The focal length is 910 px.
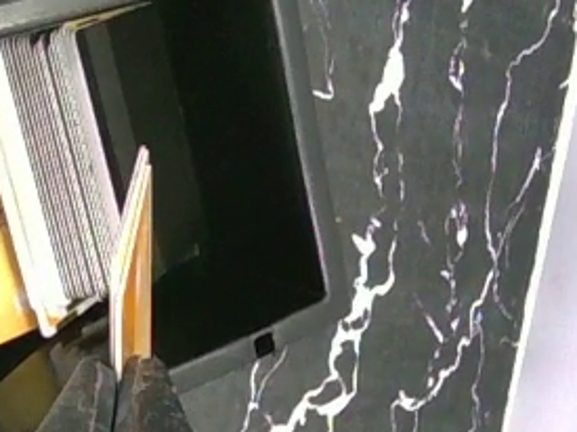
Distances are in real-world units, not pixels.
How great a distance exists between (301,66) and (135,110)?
0.07 metres

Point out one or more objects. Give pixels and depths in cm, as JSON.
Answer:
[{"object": "black tray", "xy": [242, 72], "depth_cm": 28.3}]

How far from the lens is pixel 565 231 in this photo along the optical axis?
0.47 metres

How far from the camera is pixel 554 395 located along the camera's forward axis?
483 millimetres

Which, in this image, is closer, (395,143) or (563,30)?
(395,143)

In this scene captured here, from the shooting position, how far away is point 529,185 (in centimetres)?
45.4

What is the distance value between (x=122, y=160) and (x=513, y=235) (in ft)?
0.73

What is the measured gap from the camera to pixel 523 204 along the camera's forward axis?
454 millimetres

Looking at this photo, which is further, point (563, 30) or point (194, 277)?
point (563, 30)

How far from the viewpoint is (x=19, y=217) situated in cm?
26.9

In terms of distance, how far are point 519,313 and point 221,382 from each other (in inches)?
6.76

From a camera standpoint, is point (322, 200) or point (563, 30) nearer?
point (322, 200)

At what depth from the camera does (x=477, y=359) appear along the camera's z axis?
0.45 metres

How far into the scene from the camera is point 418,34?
1.308 ft

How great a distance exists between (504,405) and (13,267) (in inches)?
11.16

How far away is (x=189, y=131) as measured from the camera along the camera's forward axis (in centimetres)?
32.3

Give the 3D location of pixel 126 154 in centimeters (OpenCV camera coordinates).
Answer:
(-5.5, -2.1, 30.6)

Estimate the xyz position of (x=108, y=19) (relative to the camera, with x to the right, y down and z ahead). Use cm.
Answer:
(-6.0, -6.5, 29.9)
